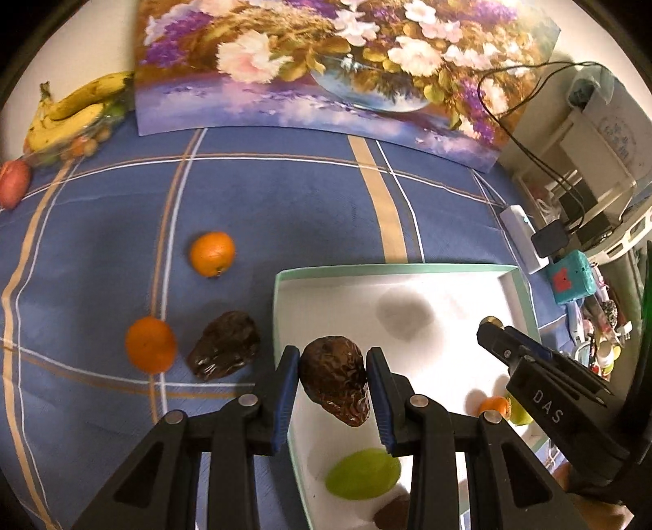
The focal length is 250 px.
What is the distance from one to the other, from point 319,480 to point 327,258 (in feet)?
0.58

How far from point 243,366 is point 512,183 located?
0.62m

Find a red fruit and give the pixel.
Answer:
(14,182)

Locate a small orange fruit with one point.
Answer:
(494, 406)

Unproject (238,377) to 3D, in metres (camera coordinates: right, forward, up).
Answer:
(-0.064, 0.159, -0.063)

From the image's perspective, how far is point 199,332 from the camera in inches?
6.37

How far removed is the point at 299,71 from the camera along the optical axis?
0.21 metres

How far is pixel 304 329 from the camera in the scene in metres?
0.18

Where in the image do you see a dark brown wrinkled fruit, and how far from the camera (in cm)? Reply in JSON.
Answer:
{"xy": [334, 377], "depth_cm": 10.1}

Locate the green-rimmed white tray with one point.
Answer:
(281, 285)

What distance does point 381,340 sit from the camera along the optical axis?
196 mm

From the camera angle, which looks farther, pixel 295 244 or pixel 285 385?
pixel 295 244

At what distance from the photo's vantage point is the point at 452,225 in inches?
10.85

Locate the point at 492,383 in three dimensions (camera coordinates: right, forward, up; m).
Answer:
(0.172, 0.210, -0.102)

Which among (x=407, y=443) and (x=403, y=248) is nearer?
(x=407, y=443)

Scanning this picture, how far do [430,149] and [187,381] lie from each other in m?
0.42

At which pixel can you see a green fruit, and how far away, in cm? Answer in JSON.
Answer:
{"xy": [363, 475], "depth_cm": 12.3}

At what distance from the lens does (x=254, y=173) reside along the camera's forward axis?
226 millimetres

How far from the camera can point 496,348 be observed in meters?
0.14

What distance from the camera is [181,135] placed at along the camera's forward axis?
22.6cm

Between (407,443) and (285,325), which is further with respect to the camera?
(285,325)
